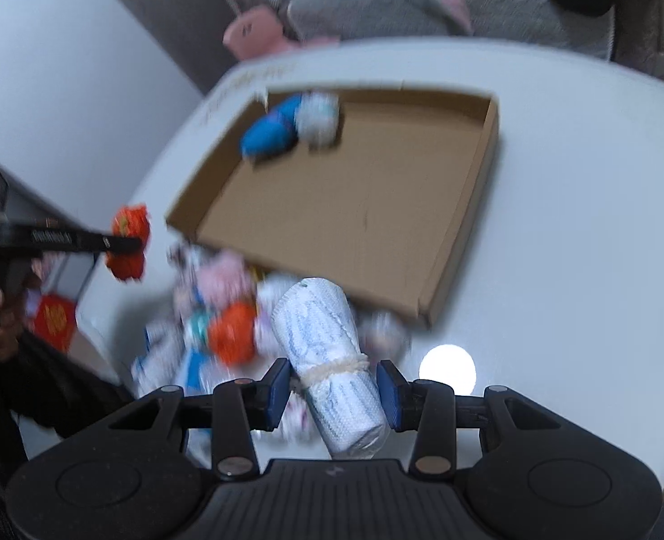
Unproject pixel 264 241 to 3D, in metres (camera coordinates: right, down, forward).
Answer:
(-0.064, -0.027, 0.308)

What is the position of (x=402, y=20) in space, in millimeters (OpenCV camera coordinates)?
(211, -763, 787)

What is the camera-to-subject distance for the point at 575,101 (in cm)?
24.7

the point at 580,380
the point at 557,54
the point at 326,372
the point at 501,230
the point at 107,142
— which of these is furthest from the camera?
the point at 107,142

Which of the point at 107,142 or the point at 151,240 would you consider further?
the point at 107,142

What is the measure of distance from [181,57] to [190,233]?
4.165 ft

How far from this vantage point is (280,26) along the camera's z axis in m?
0.940

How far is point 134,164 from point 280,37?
743 mm

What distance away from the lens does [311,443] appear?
0.655 ft

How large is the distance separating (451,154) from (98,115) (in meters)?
1.278

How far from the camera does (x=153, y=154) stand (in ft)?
3.871

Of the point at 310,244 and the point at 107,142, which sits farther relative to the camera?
the point at 107,142

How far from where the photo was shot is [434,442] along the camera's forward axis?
61 mm

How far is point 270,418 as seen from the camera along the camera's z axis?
88mm

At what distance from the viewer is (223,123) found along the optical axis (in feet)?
1.527

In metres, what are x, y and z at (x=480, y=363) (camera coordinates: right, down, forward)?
(0.096, 0.060, 0.196)

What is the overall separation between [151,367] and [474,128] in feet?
1.238

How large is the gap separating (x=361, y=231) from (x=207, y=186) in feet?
0.650

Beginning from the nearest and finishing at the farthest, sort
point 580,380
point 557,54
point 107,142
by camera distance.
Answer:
point 580,380
point 557,54
point 107,142

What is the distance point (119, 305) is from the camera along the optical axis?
370mm

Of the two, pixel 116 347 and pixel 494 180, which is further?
pixel 116 347

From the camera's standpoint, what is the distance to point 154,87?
1071mm

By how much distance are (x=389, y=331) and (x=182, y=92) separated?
1.437 meters
